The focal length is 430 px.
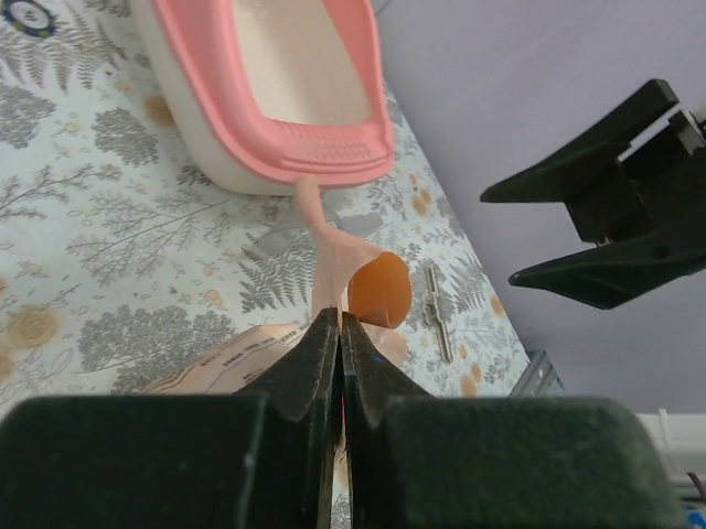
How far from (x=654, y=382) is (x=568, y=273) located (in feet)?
2.183

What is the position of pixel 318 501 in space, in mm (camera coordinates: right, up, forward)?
(-4, -37, 69)

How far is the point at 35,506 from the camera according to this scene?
0.095 feet

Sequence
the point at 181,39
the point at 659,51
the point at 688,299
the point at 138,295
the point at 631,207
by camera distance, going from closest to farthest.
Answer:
the point at 631,207
the point at 138,295
the point at 181,39
the point at 659,51
the point at 688,299

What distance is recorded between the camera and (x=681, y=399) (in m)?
0.735

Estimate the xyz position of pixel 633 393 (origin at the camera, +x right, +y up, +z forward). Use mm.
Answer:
(527, -228, 778)

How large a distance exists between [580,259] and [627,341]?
633 millimetres

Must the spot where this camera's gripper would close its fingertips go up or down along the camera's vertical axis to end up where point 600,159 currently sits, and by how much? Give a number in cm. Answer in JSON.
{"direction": "up", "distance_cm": 9.2}

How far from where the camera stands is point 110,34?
433 millimetres

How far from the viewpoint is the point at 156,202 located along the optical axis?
398 millimetres

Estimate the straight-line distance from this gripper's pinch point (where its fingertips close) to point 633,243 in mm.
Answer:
197

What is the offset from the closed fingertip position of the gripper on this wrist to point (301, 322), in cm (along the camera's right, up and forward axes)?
(-4.4, -3.9, 31.1)

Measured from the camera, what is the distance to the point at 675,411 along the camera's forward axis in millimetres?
745

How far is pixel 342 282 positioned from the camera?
0.487 feet

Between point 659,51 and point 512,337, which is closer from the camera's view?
point 659,51

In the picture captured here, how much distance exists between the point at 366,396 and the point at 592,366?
0.878m

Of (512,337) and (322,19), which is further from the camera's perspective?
(512,337)

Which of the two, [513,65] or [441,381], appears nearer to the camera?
[441,381]

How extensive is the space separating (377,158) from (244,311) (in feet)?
0.783

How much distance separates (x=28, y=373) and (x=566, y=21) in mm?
831

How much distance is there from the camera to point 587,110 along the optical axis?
2.284 ft

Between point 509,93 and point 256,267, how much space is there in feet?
1.893

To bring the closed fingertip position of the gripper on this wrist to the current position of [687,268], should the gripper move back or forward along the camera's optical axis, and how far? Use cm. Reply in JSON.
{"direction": "forward", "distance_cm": 9.6}

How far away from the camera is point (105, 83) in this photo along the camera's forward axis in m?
0.407

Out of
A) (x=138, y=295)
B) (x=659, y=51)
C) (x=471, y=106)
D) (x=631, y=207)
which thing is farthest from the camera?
(x=471, y=106)

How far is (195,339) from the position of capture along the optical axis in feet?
1.230

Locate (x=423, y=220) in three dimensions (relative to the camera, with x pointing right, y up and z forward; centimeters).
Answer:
(13.2, 8.0, 72.4)
